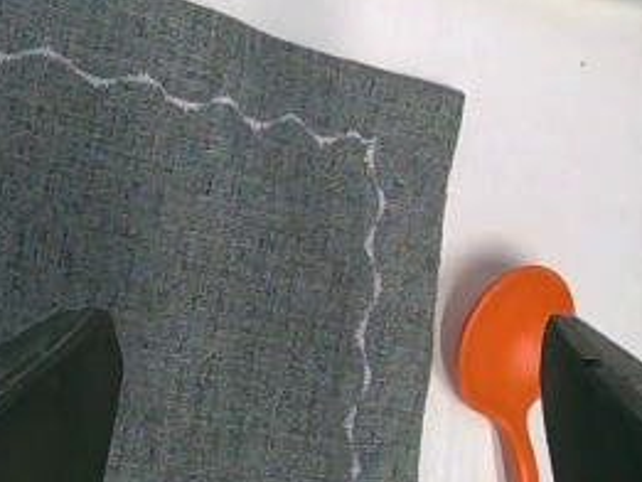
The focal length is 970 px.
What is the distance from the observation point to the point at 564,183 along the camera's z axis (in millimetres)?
286

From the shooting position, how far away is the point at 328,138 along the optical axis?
0.809 feet

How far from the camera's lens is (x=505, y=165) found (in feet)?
0.903

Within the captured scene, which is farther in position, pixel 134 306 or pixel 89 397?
pixel 134 306

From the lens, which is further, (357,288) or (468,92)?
(468,92)

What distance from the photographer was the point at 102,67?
21.9 cm

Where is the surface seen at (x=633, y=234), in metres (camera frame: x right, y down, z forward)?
(0.101, -0.002, 0.300)

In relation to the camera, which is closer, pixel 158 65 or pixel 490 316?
pixel 158 65

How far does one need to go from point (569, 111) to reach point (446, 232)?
2.37 inches

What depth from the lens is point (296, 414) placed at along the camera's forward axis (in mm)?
241

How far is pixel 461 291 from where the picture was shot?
10.49 inches

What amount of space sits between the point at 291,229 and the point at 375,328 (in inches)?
1.41

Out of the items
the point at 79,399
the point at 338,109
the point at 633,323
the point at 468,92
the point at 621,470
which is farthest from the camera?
the point at 633,323

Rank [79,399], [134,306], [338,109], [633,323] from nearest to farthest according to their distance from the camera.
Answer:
[79,399], [134,306], [338,109], [633,323]

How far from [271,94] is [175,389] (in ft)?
0.252

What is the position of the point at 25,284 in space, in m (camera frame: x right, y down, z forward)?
(-0.065, 0.010, 0.210)

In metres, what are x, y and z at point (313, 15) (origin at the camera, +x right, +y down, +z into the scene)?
(-0.002, -0.059, 0.246)

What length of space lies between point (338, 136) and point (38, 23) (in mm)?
80

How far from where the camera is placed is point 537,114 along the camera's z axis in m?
0.281

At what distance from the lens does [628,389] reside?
10.3 centimetres

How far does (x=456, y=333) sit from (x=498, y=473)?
0.044 metres

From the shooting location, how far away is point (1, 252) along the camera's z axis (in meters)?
0.208
